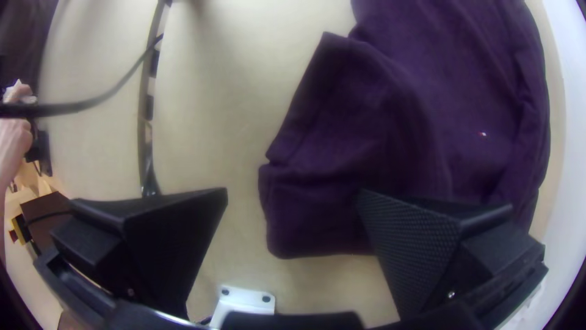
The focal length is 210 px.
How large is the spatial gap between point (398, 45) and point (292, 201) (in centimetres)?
12.4

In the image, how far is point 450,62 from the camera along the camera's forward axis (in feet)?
0.408

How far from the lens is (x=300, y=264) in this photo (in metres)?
0.153

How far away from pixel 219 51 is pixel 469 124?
20.2 centimetres

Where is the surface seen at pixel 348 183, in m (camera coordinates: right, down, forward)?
(0.029, 0.023, 0.109)

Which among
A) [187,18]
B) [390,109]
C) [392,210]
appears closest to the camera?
[392,210]

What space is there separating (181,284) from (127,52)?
19.6 cm

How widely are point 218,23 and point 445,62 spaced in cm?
18.1

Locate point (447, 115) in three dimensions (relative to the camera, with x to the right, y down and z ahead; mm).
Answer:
(113, -18, 124)

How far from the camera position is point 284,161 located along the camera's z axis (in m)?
0.115

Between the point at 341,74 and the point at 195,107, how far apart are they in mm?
105

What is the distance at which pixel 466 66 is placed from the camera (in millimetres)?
122

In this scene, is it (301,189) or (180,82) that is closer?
(301,189)

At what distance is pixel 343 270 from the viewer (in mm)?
153

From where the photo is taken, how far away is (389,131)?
0.356 ft

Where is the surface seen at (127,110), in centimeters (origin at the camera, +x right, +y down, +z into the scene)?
(-14.9, -2.7, 14.3)

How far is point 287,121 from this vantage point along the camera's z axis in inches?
4.74

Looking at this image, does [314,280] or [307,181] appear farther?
[314,280]

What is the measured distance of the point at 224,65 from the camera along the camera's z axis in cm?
14.1

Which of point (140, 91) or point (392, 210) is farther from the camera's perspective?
point (140, 91)

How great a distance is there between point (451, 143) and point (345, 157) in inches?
3.54

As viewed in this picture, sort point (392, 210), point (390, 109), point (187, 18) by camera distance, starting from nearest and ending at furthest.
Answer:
point (392, 210) < point (390, 109) < point (187, 18)

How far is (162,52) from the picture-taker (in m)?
0.139
